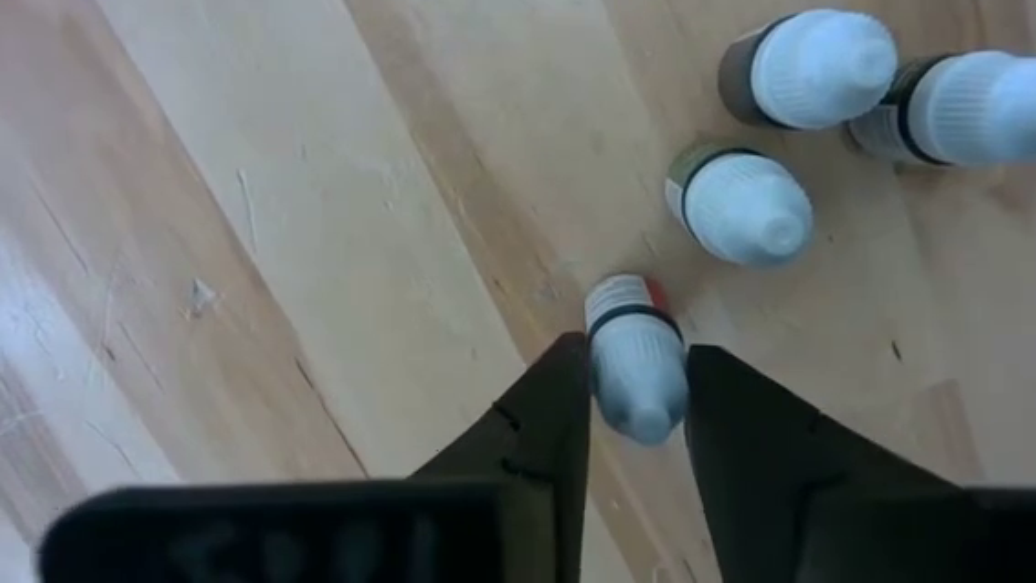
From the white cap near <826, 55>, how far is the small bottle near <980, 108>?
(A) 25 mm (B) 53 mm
A
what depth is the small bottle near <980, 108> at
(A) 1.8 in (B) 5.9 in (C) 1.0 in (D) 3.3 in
D
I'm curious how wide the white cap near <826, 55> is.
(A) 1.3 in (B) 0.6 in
B
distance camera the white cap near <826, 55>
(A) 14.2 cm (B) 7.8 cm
B
